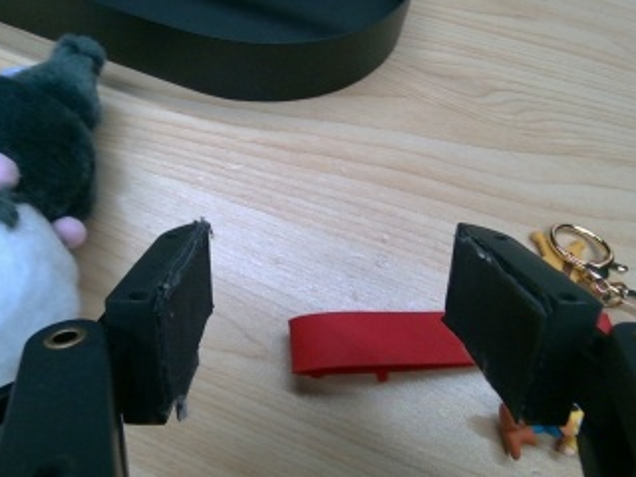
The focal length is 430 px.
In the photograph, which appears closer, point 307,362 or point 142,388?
point 142,388

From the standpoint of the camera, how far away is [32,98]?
12.6cm

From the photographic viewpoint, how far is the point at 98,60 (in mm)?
160

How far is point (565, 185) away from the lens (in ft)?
0.611

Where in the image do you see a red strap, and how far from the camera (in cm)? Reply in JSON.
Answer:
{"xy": [376, 344], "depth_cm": 12.7}

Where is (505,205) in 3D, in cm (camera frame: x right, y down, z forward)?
(7.5, -1.3, 17.7)

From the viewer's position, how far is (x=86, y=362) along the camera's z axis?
0.058 meters

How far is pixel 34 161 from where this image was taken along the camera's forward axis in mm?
116

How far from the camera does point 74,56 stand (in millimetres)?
152

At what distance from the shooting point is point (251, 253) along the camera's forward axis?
152 millimetres

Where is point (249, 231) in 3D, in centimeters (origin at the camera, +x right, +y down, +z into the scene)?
(-2.5, -0.3, 15.7)

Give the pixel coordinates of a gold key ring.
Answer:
[583, 247]

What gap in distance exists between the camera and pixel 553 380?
72 mm

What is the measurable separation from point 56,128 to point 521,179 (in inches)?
6.89

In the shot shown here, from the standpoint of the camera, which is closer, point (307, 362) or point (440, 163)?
point (307, 362)

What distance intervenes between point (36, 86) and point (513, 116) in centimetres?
19.6

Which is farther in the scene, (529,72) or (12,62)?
(529,72)

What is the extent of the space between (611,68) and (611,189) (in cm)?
8.5

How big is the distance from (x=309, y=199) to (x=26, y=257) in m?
0.097
